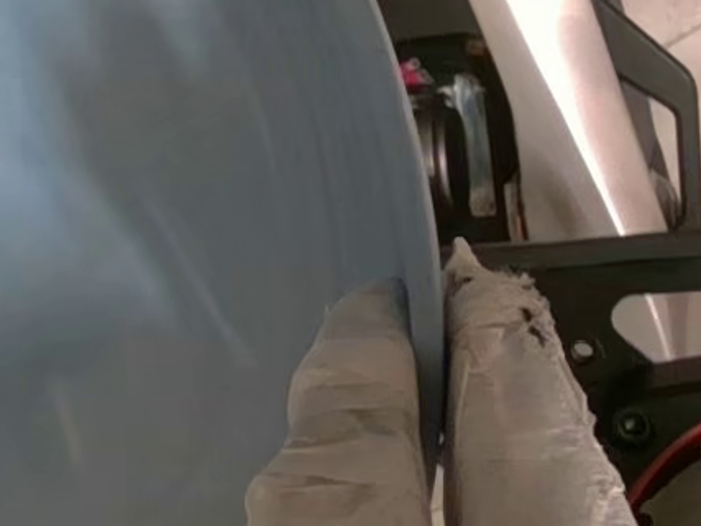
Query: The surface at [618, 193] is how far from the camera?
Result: 81.5 centimetres.
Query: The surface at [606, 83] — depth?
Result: 81.9 centimetres.
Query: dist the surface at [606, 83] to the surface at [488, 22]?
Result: 10.1 centimetres.
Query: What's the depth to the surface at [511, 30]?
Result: 80.6 centimetres.
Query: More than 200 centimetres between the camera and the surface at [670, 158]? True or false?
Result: False.
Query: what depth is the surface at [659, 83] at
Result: 82.2 centimetres.
